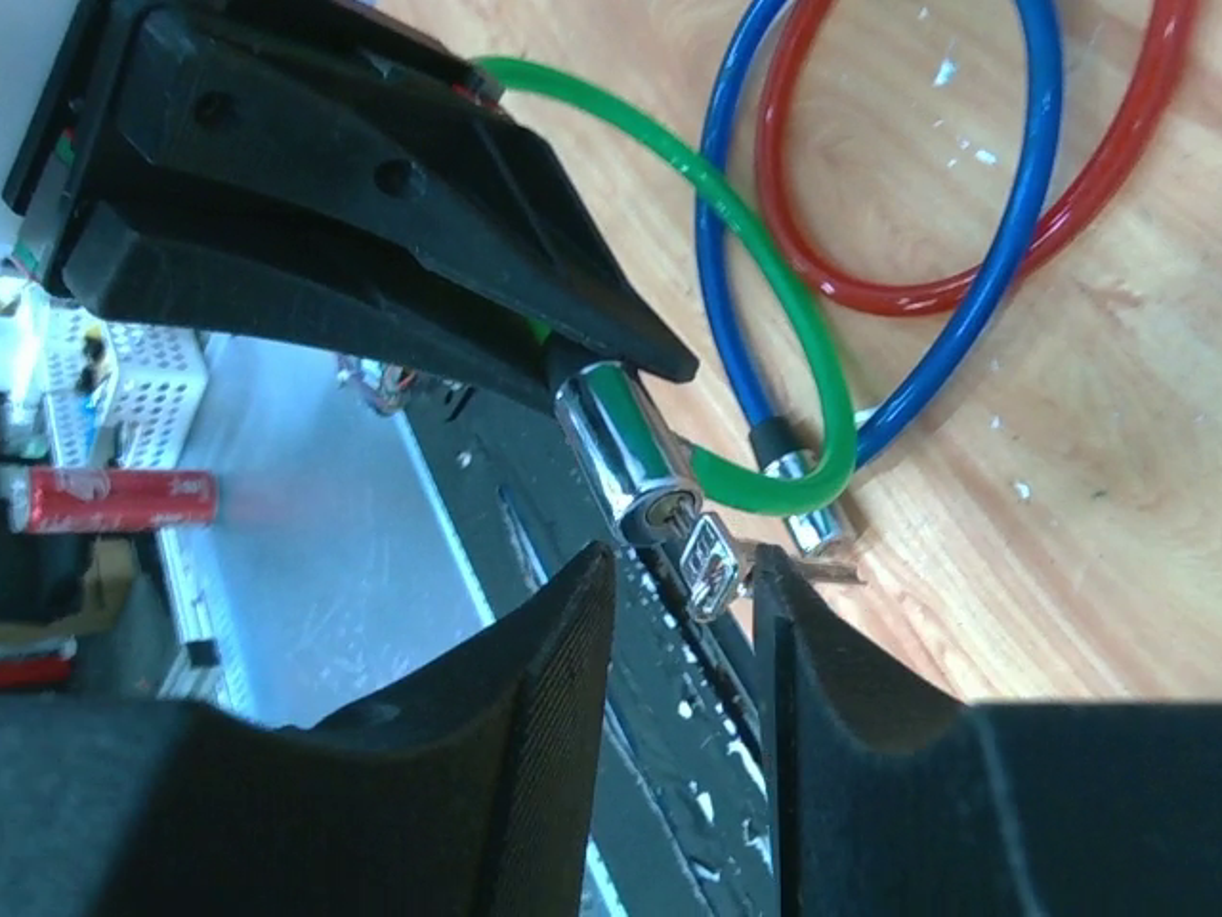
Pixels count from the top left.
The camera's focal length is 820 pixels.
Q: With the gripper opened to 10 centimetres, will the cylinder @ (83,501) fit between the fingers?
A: Yes
